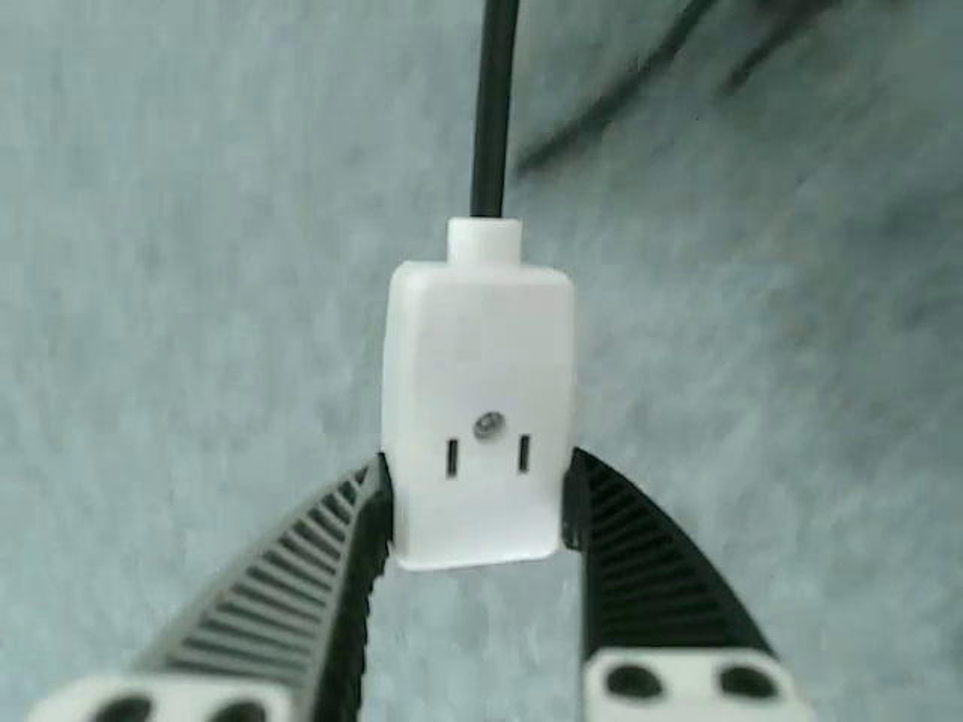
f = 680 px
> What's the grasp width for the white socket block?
Somewhere near 35 millimetres.
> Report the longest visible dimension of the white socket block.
It's about 61 millimetres long.
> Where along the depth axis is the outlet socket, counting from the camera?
Around 118 millimetres.
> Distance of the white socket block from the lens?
117 millimetres, roughly.
